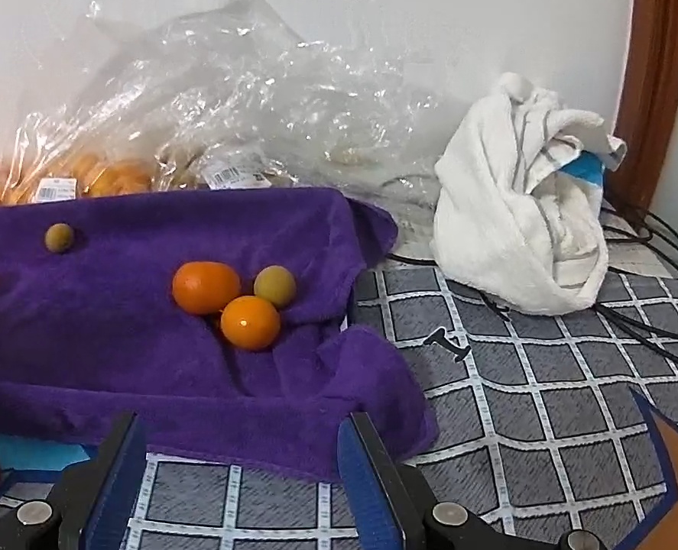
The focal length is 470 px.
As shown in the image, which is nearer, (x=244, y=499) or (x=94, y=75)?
(x=244, y=499)

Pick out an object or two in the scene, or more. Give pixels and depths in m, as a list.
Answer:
- white grid [233, 548]: 0.177 m

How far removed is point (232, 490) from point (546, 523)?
0.151 m

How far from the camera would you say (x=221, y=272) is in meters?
0.276

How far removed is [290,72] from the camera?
40.6 cm

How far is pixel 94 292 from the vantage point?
304mm

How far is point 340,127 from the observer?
16.96 inches

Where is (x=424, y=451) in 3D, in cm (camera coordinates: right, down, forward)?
(4.6, 8.7, 22.4)

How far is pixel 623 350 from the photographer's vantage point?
0.930 feet

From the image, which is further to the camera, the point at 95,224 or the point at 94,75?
the point at 94,75

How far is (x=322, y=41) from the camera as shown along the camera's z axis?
42.2 centimetres

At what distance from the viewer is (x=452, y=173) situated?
0.352 m

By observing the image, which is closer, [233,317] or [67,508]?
[67,508]

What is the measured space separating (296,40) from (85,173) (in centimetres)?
24.1

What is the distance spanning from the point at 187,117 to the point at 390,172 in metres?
0.198

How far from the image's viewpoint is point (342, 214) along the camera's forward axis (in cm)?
33.7

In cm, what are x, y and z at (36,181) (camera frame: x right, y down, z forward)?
(-29.7, -10.0, 39.6)

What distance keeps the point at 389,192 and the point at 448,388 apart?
21.7 cm
